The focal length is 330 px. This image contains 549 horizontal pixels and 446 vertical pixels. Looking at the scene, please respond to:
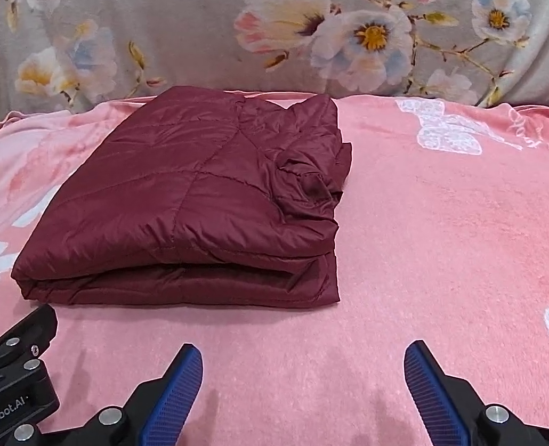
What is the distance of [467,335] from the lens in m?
0.161

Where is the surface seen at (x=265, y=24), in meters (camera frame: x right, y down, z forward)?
(-0.025, -0.374, 0.541)

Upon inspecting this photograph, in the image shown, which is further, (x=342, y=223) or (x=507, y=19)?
(x=507, y=19)

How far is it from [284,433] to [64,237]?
0.610ft

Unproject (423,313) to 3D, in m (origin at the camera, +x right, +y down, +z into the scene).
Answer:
(0.091, 0.054, 0.181)

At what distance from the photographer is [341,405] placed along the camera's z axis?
13.6 cm

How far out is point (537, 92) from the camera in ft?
1.811

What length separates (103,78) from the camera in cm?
62.4

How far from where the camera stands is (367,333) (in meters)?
0.173

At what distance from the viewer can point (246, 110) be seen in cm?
33.4

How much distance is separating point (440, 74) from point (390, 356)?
0.680 meters

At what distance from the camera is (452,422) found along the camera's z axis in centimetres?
6.1

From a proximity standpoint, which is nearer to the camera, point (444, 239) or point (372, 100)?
point (444, 239)

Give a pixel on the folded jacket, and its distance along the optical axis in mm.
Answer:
[196,205], 190 mm

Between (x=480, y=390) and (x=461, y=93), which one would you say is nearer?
(x=480, y=390)

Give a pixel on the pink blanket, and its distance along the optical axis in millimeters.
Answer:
[489, 253], 225 millimeters

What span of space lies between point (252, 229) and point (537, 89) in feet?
2.611

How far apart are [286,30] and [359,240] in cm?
48.4

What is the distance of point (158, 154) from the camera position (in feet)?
0.815
